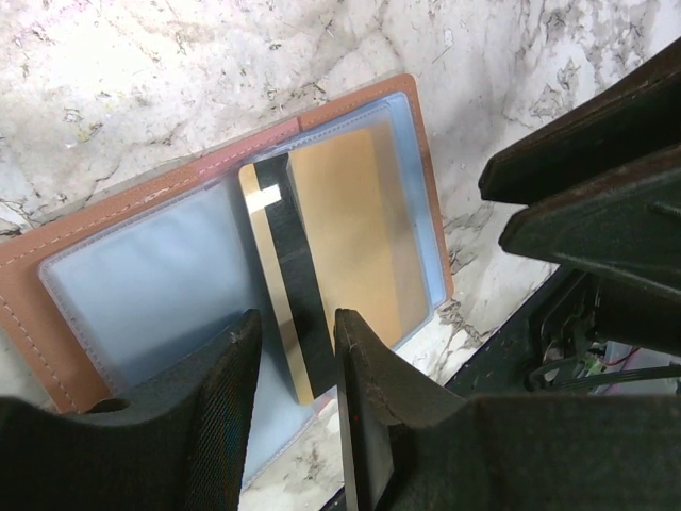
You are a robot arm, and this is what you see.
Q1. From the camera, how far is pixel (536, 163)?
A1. Somewhere near 5.7 in.

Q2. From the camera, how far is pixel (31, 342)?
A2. Somewhere near 4.1 in.

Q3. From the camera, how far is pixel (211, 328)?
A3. Somewhere near 5.3 in.

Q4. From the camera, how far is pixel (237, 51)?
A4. Somewhere near 5.4 in.

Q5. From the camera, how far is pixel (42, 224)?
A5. Somewhere near 4.2 in.

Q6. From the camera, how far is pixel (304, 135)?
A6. Somewhere near 6.0 in.

